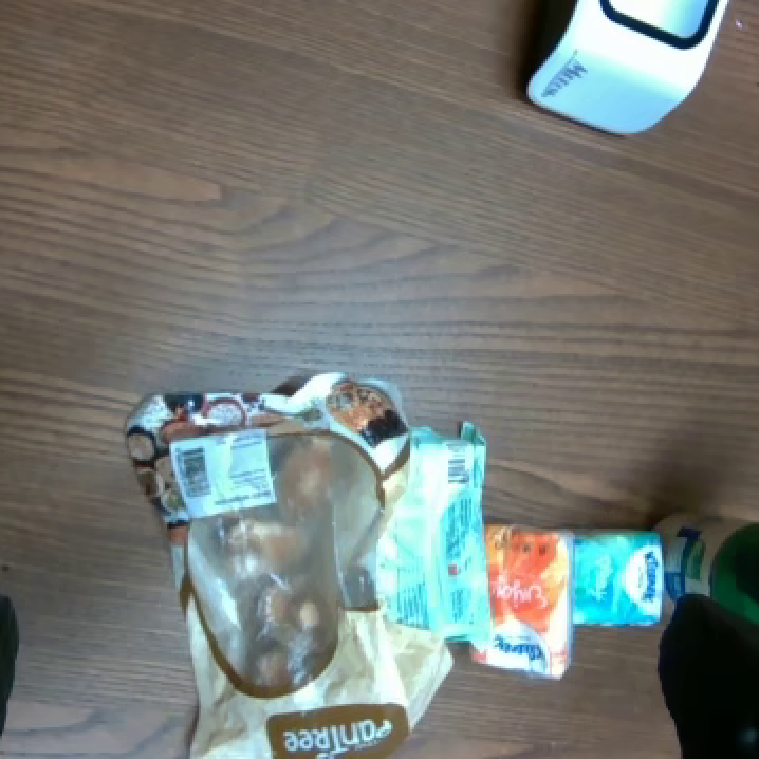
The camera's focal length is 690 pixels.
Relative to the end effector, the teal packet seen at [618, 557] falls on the right.
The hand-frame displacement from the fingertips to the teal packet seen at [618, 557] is 0.167m to the right, 0.197m down and 0.244m forward.
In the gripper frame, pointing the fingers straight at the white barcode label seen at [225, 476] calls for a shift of 0.052m to the left and 0.119m down.
